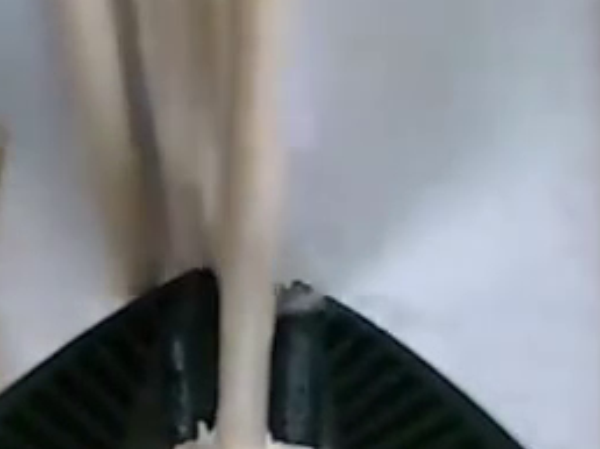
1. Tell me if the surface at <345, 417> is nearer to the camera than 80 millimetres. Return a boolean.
false
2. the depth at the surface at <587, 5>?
117 millimetres
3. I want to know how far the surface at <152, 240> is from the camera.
127 millimetres
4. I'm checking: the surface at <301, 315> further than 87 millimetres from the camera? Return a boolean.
true
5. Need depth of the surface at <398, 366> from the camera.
113 millimetres
